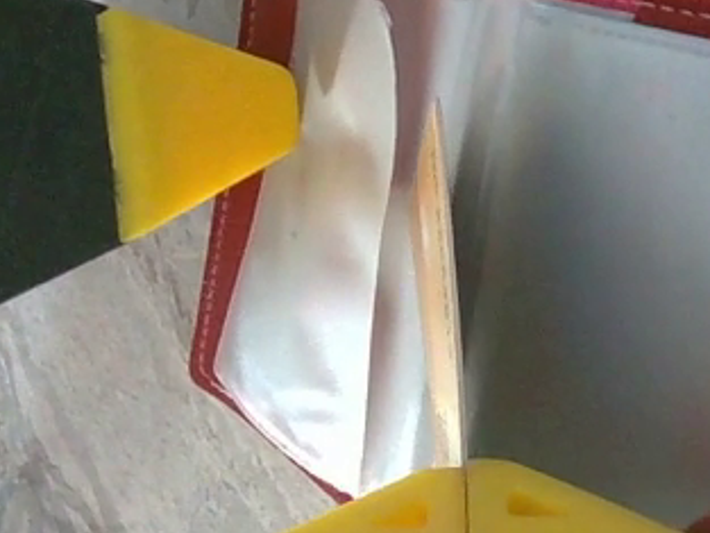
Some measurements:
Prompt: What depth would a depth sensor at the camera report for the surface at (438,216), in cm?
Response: 13 centimeters

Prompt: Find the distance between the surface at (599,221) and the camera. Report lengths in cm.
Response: 11 centimeters

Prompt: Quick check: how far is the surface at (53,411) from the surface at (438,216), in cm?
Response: 25 centimeters

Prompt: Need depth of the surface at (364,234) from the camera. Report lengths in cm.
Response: 15 centimeters

